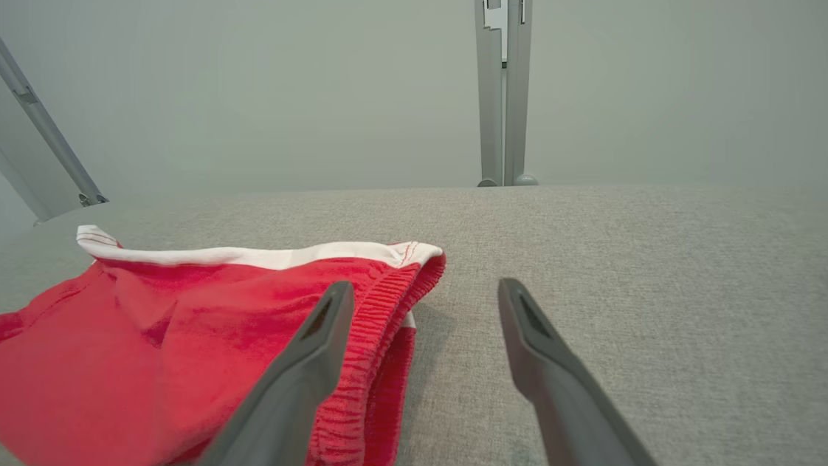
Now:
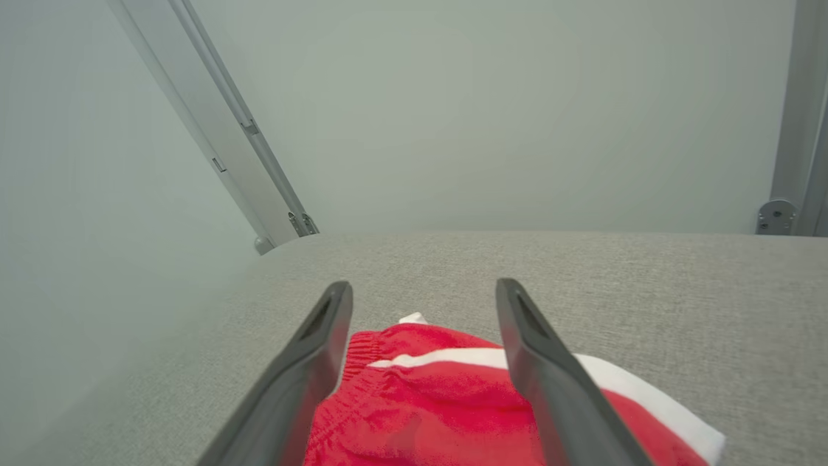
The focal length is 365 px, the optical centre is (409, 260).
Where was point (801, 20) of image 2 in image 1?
[478, 54]
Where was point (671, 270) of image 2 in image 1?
[367, 203]
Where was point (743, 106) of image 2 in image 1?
[454, 111]
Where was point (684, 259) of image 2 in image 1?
[377, 197]
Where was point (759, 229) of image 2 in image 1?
hidden
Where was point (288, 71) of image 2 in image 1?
[74, 38]
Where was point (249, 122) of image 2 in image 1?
[24, 90]
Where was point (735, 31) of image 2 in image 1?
[442, 57]
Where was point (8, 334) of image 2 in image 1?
out of view
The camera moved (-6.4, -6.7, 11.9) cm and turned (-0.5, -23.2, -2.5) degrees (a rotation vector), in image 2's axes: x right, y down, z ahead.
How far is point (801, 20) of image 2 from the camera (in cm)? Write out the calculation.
Same point in image 1: (478, 54)
Lens distortion: too large to triangulate
Estimated depth ≈ 33.0 cm
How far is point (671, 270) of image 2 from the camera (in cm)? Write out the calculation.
Same point in image 1: (367, 203)
Lens distortion: small
Corrected for the turn = (367, 203) rotated by (0.5, 23.2, 2.5) degrees = (521, 199)
Shift in x = 521 − 671 = -150 px
Pixels from centre = 521 − 409 = 112 px
Depth = (focal length × move right − pixels from centre × move ahead) ÷ shift = (365 × (-6.4) − 112 × 11.9) ÷ (-150) = (-2336 − 1332.8) ÷ (-150) = -3668.8 ÷ (-150) = 24.5 cm
